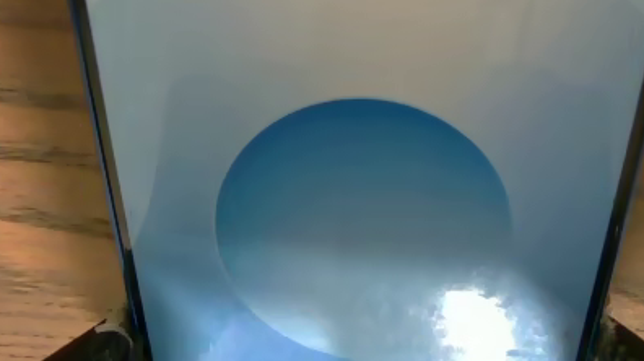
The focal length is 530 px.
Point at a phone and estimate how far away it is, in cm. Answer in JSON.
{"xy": [374, 36], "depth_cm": 6.7}
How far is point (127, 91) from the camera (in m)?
0.07
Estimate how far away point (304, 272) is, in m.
0.08
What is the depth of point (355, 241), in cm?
8.0
